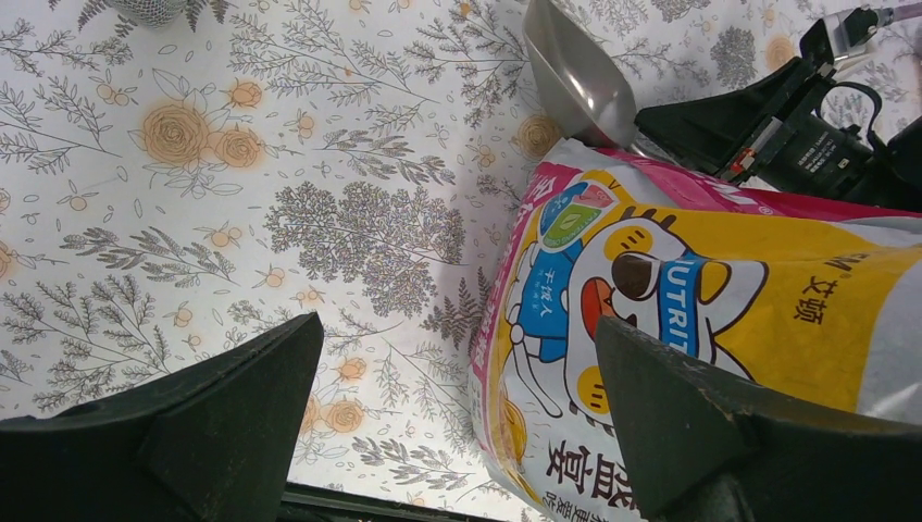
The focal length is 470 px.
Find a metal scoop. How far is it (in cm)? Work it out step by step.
Position in the image: (584, 87)
Opposite edges: (544, 105), (606, 54)
Size in the image = sqrt((606 - 544)^2 + (105 - 54)^2) = 80 px
True size ≈ 6.6 cm
Depth = focal length * true size / size in the image = 470 * 6.6 / 80 = 38.8 cm
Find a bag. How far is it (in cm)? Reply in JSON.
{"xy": [767, 277], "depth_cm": 15.9}
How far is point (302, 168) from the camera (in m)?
0.351
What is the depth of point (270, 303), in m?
0.352
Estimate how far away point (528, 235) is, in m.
0.303
